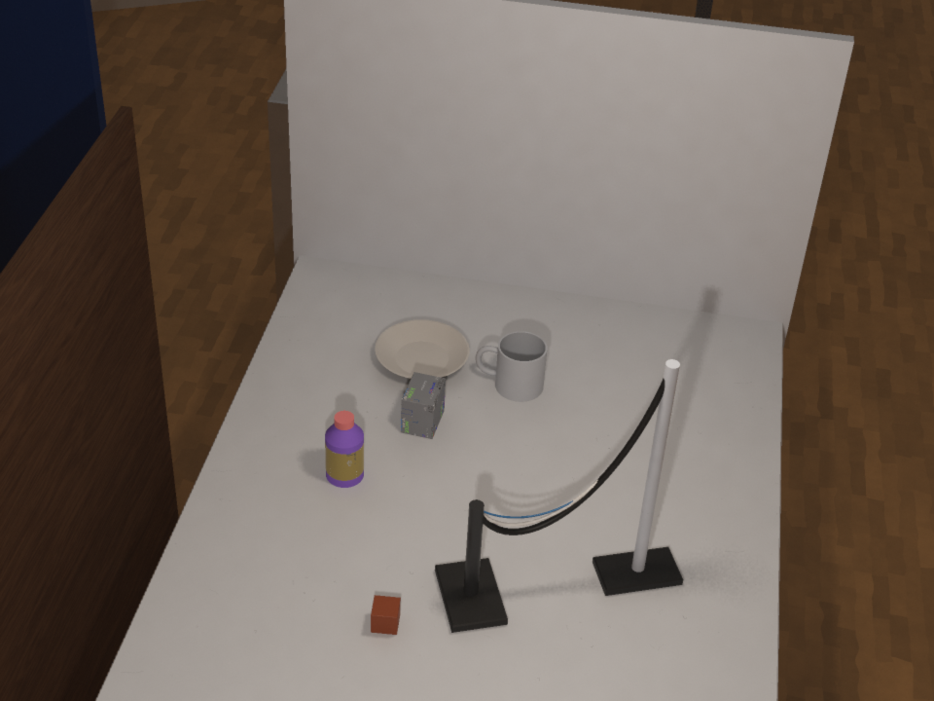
Tell me if the mug located at [518, 365] is beyond 5 metres from the camera.
Answer:
no
The block located at [385, 614] is how far from the camera?
Answer:
2.03 metres
What depth would a depth sensor at the camera report for the bottle located at [344, 451]?
Answer:
2.22 metres
Depth to pixel [598, 566], please.
Answer:
2.14 metres
what is distance of pixel [896, 79] to the camera
Answer:
4.99 metres
Can you see whether pixel [499, 448] or pixel [909, 170] is farther from the camera?
Answer:
pixel [909, 170]
